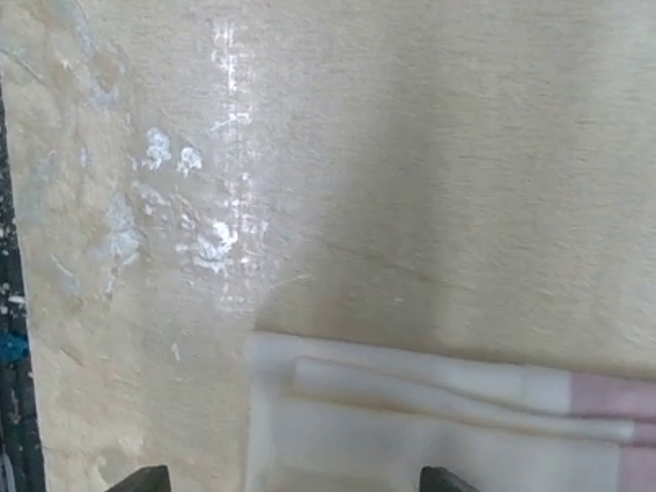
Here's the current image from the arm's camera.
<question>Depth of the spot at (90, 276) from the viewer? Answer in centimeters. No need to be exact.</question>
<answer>Roughly 18 centimeters from the viewpoint.</answer>
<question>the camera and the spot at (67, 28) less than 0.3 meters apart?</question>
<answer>yes</answer>
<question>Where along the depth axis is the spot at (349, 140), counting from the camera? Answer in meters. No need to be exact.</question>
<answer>That's 0.15 meters.</answer>
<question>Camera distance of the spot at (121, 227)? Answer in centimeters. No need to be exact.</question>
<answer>Roughly 17 centimeters.</answer>
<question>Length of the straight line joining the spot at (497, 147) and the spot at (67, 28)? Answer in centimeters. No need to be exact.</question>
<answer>Roughly 10 centimeters in a straight line.</answer>
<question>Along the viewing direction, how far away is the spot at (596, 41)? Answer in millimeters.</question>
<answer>Close to 140 millimeters.</answer>
